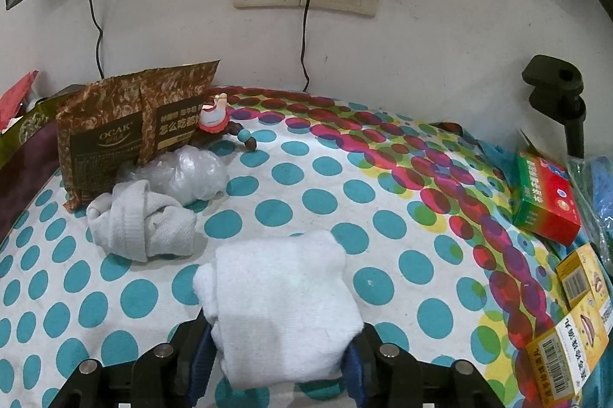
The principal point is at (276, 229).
Relative to the camera, what is the 3D location of the brown snack packet? Give three values in inches along the axes x right, y down, z forward.

-3.5, -2.5, 4.7

